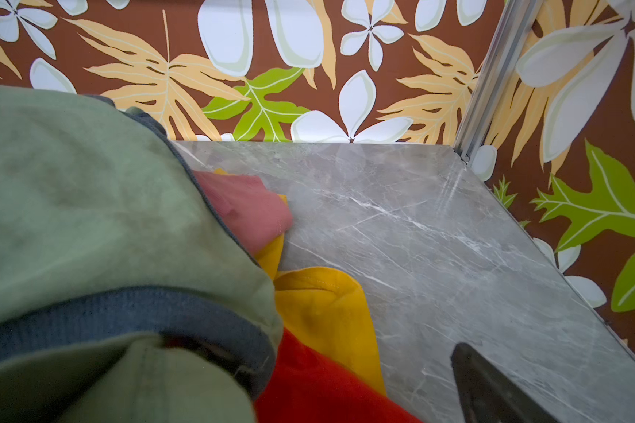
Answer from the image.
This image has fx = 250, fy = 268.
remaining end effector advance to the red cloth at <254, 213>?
5.2 inches
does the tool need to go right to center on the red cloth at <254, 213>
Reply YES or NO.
NO
